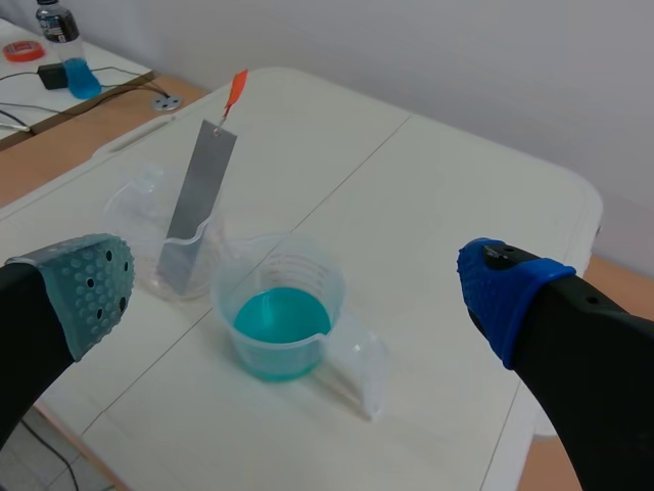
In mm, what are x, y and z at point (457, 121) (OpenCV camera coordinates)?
(229, -223, 731)

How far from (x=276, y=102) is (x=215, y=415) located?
45.8 cm

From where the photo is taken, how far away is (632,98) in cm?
55.4

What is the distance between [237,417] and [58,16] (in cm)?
95.8

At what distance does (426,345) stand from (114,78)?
3.535 feet

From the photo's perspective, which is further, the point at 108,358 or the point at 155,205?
the point at 155,205

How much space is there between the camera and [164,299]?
368 millimetres

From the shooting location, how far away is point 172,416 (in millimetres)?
301

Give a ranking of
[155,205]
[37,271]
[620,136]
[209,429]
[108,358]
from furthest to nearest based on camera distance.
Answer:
[620,136], [155,205], [108,358], [209,429], [37,271]

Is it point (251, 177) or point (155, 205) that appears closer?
point (155, 205)

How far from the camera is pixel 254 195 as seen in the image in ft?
1.538

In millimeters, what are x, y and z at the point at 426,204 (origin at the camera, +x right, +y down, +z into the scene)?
(111, -46, 474)

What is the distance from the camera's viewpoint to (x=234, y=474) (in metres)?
0.278

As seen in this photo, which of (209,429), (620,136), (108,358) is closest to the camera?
(209,429)

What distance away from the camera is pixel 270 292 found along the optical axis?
34.4 centimetres

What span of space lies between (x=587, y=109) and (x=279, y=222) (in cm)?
50.3

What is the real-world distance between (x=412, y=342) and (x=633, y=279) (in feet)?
1.820

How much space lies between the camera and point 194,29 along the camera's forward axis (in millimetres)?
926

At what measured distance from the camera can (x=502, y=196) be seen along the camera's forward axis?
19.29 inches

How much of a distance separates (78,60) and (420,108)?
80.7 cm

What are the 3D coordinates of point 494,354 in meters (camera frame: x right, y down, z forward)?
(0.143, 0.099, 0.351)

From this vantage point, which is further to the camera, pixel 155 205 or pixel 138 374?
pixel 155 205

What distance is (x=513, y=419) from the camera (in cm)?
31.5
